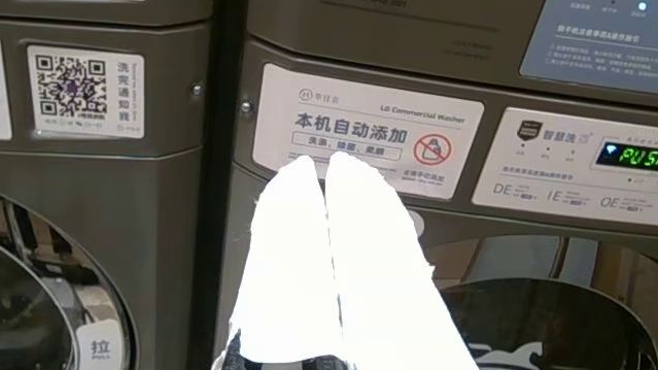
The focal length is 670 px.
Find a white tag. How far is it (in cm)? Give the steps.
Position in the image: (404, 129)
Edges: (258, 114), (468, 153)
Size in the image = sqrt((468 - 258)**2 + (153 - 114)**2) = 214 px
Real size ~ 18.9 cm
Distance = focal length * real size / size in the image = 670 * 18.9 / 214 = 59.2 cm
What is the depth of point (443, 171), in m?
0.61
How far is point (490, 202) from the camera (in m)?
0.62
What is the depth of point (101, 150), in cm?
63.6
